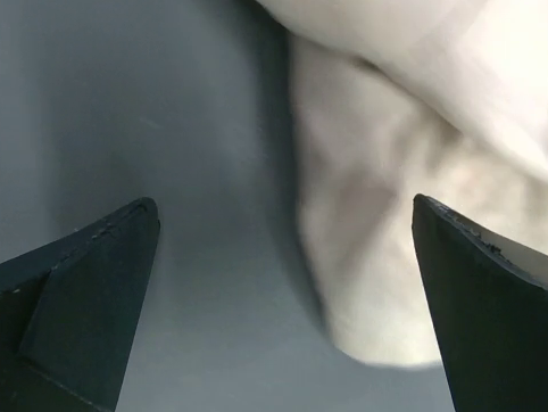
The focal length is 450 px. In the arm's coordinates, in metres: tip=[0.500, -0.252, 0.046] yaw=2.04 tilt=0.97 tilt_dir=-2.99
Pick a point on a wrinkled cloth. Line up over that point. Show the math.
Wrinkled cloth: at (459, 10)
Spot straight below the gripper: (262, 203)
Error right in the image ≈ 0.057 m
Error up in the image ≈ 0.069 m
Image right, in the arm's axes = (cos(yaw), sin(yaw)) = (cos(2.04), sin(2.04)) = (-0.452, 0.892)
Image up, in the arm's axes = (-sin(yaw), cos(yaw)) = (-0.892, -0.452)
Move = error right × image right + error up × image up = 0.057 × (-0.452, 0.892) + 0.069 × (-0.892, -0.452) = (-0.087, 0.020) m
Goal = tip + move = (0.500, -0.252) + (-0.087, 0.020) = (0.413, -0.232) m
Distance to move = √((-0.087)² + 0.020²) = 0.089 m
Lined up before the move (within 0.02 m)? 0.089 ≥ 0.02, so no
